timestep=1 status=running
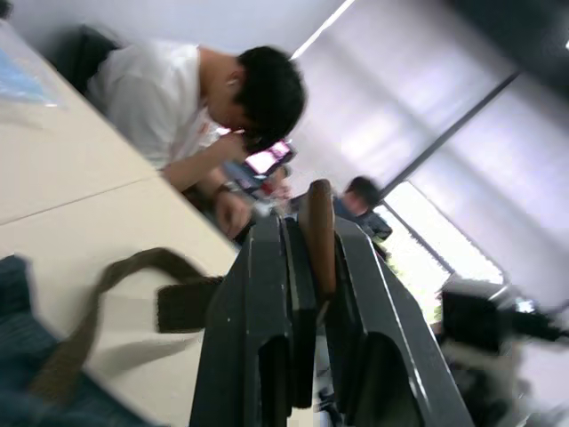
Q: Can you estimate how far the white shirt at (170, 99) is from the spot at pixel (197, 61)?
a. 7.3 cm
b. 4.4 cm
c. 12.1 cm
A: c
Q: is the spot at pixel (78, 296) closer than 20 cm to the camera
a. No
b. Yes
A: a
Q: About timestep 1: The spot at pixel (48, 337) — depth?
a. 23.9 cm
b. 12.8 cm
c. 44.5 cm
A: a
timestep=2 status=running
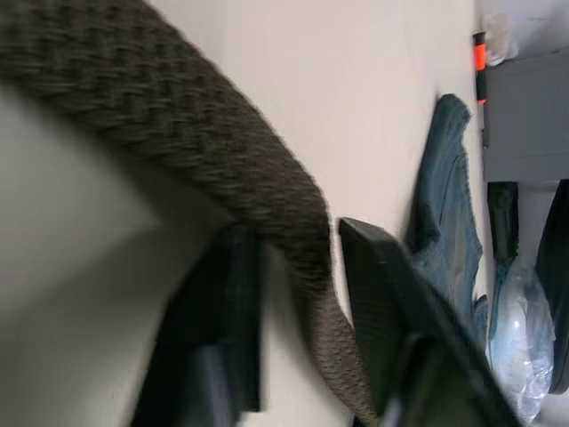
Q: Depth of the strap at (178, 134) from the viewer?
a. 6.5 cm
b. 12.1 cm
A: a
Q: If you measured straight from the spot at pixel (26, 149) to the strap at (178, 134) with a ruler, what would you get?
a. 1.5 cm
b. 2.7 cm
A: b
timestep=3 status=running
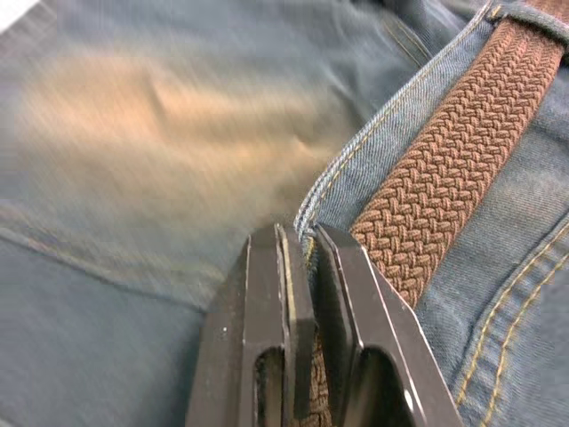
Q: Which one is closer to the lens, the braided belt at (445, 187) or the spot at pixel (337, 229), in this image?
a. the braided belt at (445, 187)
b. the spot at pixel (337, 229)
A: b
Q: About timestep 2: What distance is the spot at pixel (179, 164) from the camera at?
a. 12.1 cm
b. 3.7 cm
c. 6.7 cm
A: c
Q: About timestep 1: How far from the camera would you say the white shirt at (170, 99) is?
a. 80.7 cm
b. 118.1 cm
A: a
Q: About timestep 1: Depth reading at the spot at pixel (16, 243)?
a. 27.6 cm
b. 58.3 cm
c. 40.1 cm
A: a
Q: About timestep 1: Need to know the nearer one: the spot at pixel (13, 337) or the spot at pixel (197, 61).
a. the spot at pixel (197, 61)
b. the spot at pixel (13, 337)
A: b
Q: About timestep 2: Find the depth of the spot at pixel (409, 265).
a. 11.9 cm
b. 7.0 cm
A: b
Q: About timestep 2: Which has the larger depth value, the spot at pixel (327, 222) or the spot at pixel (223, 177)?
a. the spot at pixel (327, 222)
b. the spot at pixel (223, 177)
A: a
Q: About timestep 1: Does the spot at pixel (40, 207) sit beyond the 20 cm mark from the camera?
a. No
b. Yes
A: b
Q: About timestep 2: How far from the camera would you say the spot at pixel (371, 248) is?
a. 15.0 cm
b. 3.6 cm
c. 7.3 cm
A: c
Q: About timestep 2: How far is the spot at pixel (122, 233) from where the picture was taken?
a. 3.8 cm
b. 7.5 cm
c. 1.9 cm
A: b
